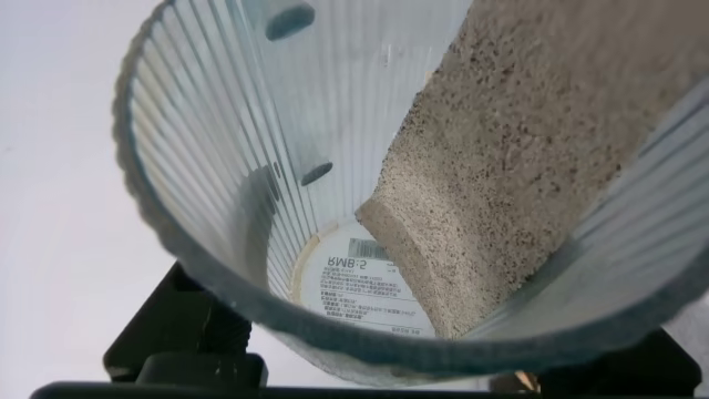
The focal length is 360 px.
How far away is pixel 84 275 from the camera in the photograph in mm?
323

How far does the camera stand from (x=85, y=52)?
1.112 feet

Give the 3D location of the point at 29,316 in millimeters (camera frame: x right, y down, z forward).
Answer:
(-289, 107, 322)

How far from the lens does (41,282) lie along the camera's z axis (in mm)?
324

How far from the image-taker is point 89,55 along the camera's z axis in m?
0.34

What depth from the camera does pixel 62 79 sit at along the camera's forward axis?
0.34 meters

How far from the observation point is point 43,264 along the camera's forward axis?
0.33 metres

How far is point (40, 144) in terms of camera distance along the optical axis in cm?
33.6

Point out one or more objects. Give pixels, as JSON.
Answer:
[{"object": "cup", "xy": [245, 166]}, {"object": "printed label", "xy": [360, 292]}]

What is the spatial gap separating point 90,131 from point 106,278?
0.14m

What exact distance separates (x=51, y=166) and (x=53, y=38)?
4.93 inches

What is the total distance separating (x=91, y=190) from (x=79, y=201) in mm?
15

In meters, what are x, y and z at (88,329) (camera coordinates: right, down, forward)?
(-0.231, 0.117, 0.315)

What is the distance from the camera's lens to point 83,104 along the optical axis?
1.106ft

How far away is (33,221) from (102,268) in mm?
81
